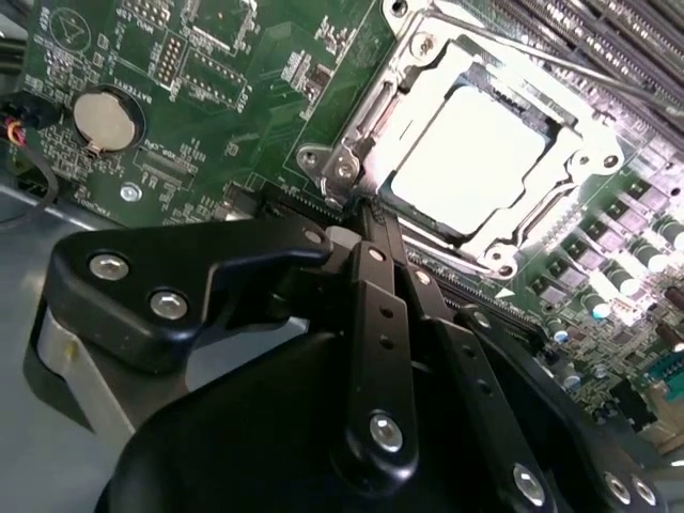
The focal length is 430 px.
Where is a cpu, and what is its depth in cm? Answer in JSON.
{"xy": [470, 160], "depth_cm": 14.7}
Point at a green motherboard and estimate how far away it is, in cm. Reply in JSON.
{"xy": [213, 65], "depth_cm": 13.8}
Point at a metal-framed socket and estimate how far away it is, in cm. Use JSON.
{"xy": [339, 162], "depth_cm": 14.9}
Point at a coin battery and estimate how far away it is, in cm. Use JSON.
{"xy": [105, 118], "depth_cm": 14.1}
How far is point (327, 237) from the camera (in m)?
0.12
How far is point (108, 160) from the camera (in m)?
0.16
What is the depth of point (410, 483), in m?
0.07
